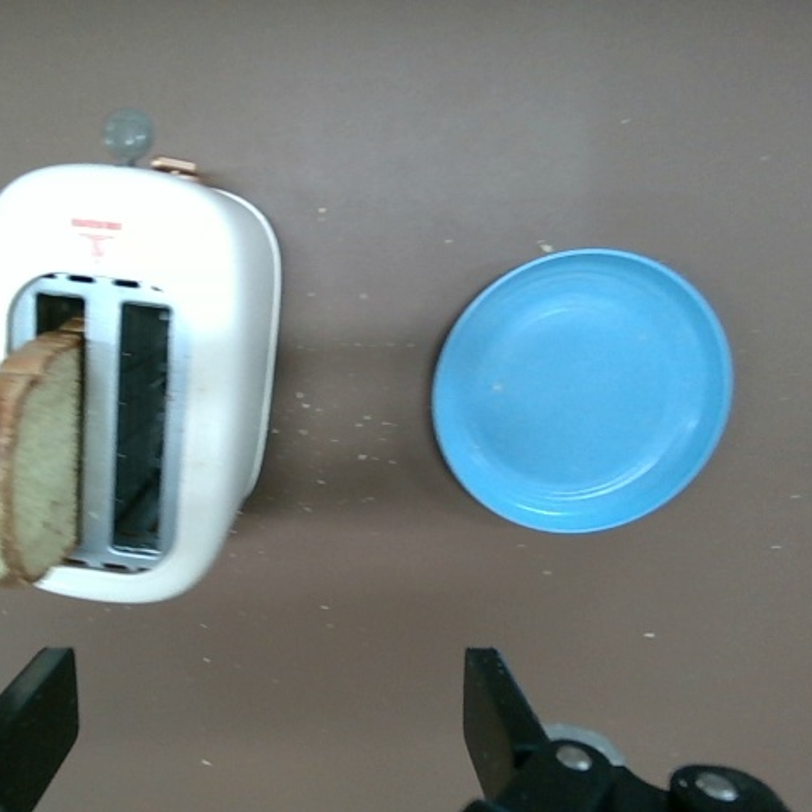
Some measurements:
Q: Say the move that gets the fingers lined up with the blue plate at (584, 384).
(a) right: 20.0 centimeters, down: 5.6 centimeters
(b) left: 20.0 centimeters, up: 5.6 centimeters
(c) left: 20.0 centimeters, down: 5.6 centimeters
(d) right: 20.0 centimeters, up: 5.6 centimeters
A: d
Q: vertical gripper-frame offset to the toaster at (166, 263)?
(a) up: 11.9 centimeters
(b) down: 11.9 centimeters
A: a
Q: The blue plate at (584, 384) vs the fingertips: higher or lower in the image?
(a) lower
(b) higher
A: b
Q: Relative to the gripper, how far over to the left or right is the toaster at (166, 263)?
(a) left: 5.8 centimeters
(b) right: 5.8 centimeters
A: a
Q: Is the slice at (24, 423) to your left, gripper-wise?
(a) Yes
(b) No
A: a
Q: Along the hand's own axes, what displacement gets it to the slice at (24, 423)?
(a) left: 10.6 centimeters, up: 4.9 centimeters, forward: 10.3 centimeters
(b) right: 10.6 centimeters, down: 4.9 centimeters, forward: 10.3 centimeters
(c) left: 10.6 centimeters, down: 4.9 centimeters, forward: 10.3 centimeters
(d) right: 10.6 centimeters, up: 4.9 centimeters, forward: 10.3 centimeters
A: a
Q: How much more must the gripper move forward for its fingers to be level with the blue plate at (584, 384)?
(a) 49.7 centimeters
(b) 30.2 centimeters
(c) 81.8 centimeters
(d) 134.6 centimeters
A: b
